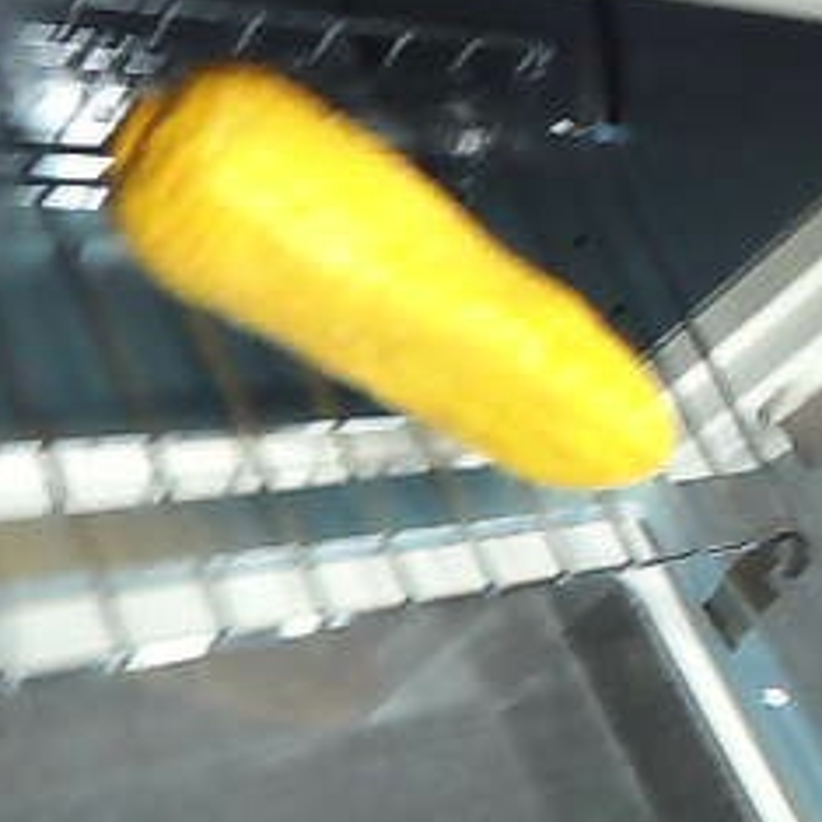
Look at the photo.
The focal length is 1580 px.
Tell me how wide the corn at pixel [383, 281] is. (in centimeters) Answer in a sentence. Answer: For the corn at pixel [383, 281], the width is 4.1 centimeters.
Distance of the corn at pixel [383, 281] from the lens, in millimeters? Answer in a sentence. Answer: Along the camera's viewing axis, the corn at pixel [383, 281] is 298 millimeters out.
